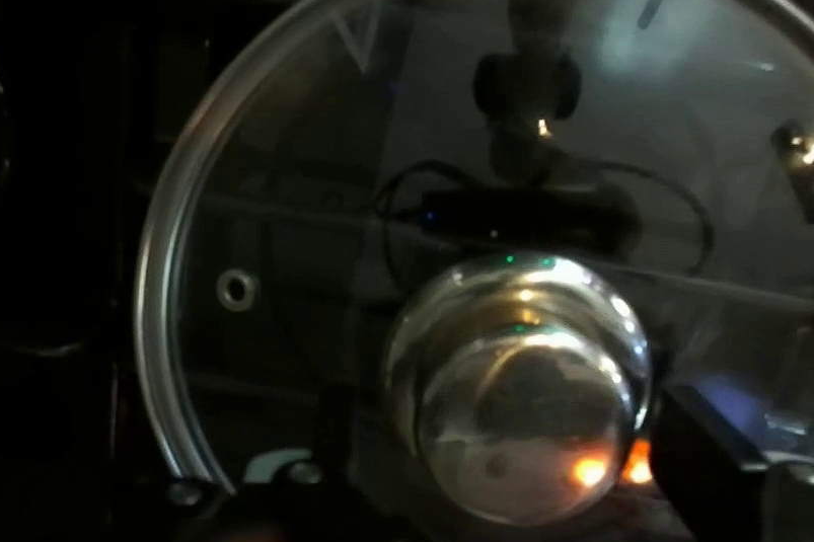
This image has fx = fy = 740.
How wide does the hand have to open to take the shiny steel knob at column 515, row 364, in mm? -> Something like 58 mm.
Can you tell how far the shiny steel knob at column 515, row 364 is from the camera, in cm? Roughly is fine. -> That's 15 cm.
